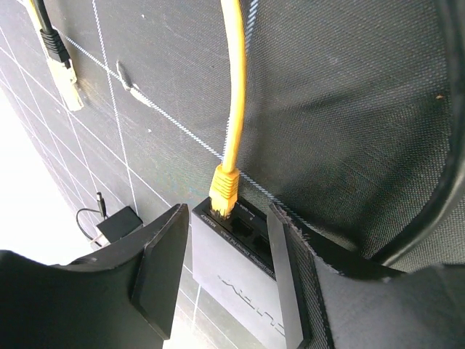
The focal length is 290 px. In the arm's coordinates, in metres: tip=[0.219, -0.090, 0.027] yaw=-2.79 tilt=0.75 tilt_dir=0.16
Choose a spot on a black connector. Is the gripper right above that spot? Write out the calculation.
Black connector: at (57, 51)
Going straight down, the gripper lands at: (228, 208)
Error right in the picture ≈ -0.173 m
Error up in the picture ≈ 0.040 m
Picture right, in the arm's axes = (cos(yaw), sin(yaw)) = (cos(-2.79), sin(-2.79)) = (-0.939, -0.344)
Picture up, in the arm's axes = (-sin(yaw), cos(yaw)) = (0.344, -0.939)
Move = error right × picture right + error up × picture up = -0.173 × (-0.939, -0.344) + 0.040 × (0.344, -0.939) = (0.176, 0.022) m
Target = tip + move = (0.219, -0.090) + (0.176, 0.022) = (0.395, -0.068) m
Length of the move = √(0.176² + 0.022²) = 0.177 m
Lined up (within 0.02 m)? 0.177 ≥ 0.02, so no
